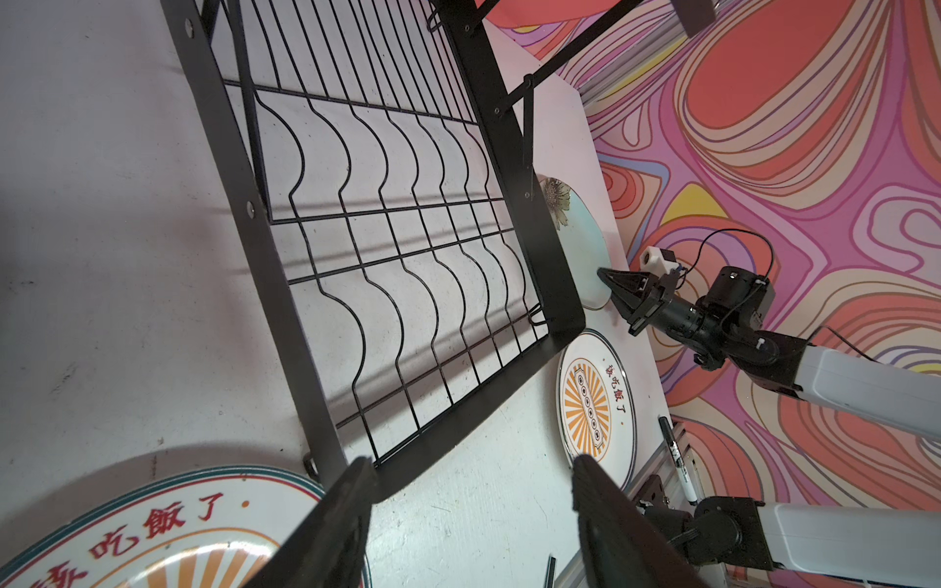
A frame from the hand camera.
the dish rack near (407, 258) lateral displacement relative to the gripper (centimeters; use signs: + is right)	-5
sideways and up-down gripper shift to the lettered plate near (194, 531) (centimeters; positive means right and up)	[-14, -9]
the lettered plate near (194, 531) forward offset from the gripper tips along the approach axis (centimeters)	4
